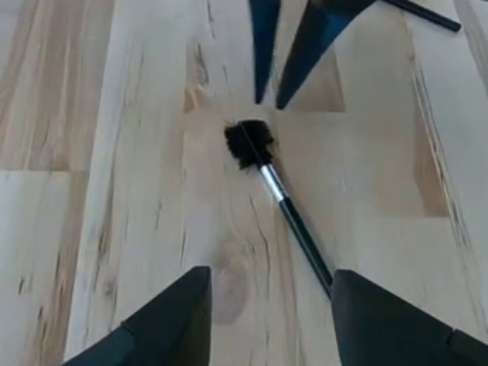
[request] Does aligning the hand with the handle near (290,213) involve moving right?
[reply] yes
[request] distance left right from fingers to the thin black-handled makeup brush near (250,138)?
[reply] 0.2 in to the left
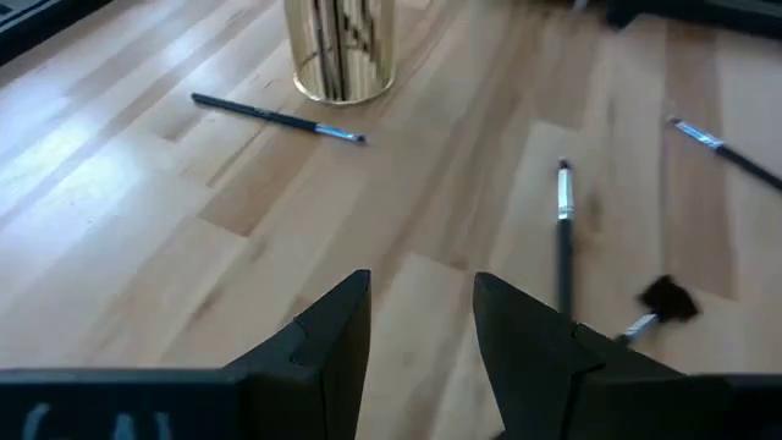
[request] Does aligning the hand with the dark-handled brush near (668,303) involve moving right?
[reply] yes
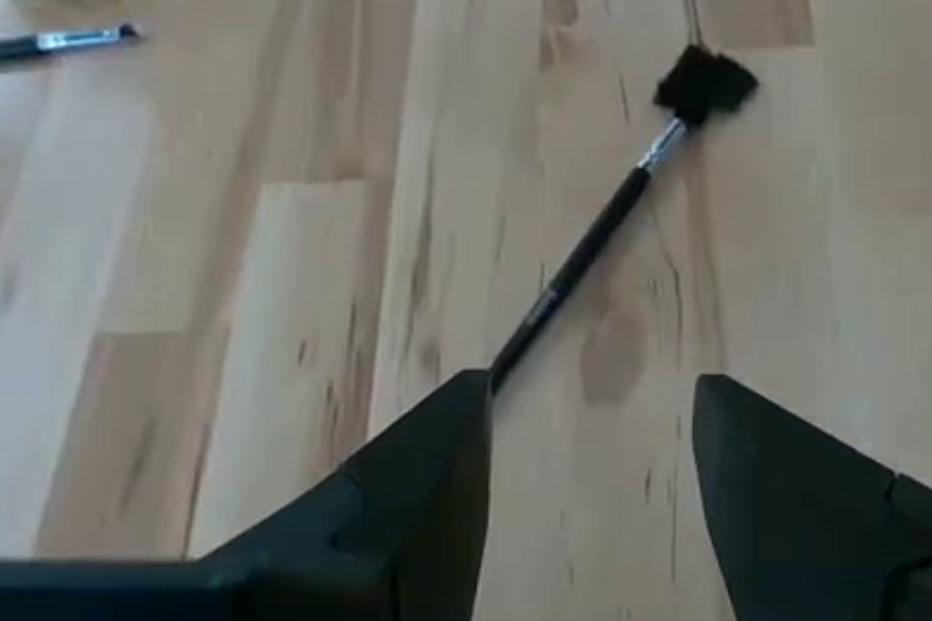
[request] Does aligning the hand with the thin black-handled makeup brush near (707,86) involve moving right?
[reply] yes
